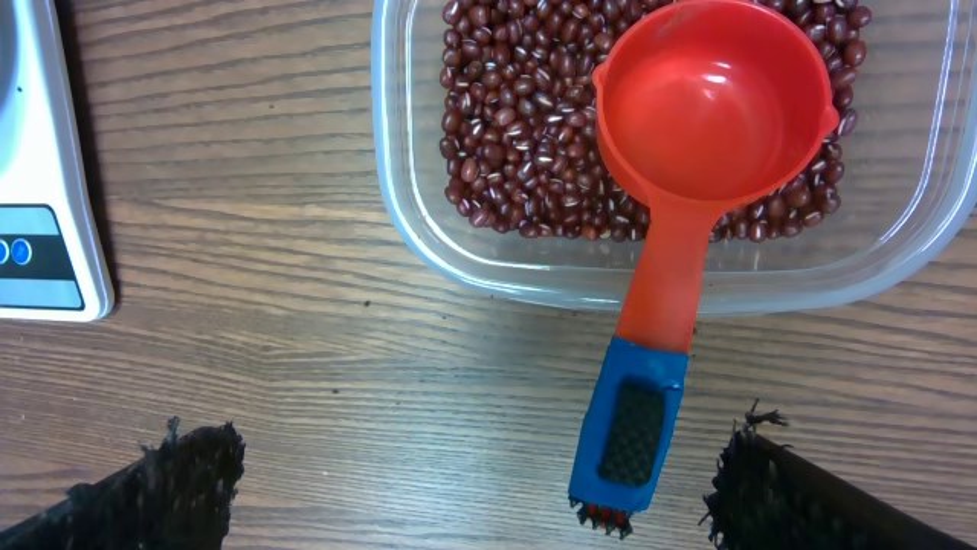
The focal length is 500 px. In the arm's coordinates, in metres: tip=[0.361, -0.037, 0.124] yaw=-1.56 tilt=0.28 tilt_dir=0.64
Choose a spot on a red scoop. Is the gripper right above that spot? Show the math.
Red scoop: pixel (710, 113)
Spot straight below the gripper: (534, 291)
Error right in the image: about 0.058 m
Error up in the image: about 0.071 m
Image right, in the arm's axes = (cos(yaw), sin(yaw)) = (cos(-1.56), sin(-1.56)) = (0.011, -1.000)
Image up, in the arm's axes = (-sin(yaw), cos(yaw)) = (1.000, 0.011)
Move = error right * image right + error up * image up = 0.058 * (0.011, -1.000) + 0.071 * (1.000, 0.011) = (0.072, -0.057) m
Goal = tip + move = (0.361, -0.037) + (0.072, -0.057) = (0.433, -0.094) m
Length of the move = sqrt(0.072^2 + (-0.057)^2) = 0.092 m
Lined up (within 0.02 m)? 0.092 >= 0.02, so no
